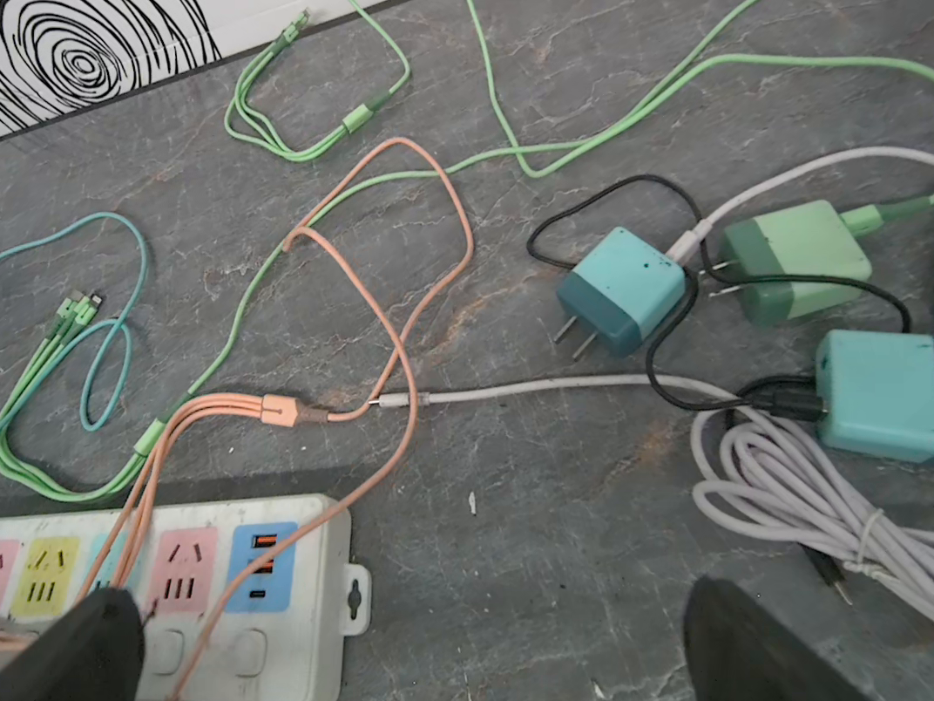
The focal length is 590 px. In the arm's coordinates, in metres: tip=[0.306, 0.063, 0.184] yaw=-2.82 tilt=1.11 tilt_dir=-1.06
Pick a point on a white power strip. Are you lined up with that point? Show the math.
White power strip: pixel (269, 667)
Where the gripper would land if lowered vertically: (556, 670)
Gap right in the picture ≈ -0.110 m
Gap up in the picture ≈ 0.002 m
Picture right, in the arm's axes = (cos(yaw), sin(yaw)) = (cos(-2.82), sin(-2.82)) = (-0.949, -0.316)
Picture up, in the arm's axes = (-sin(yaw), cos(yaw)) = (0.316, -0.949)
Move = gap right × picture right + gap up × picture up = -0.110 × (-0.949, -0.316) + 0.002 × (0.316, -0.949) = (0.105, 0.033) m
Target = tip + move = (0.306, 0.063) + (0.105, 0.033) = (0.411, 0.096) m
Distance to move = √(0.105² + 0.033²) = 0.110 m
Lined up (within 0.02 m)? 0.110 ≥ 0.02, so no
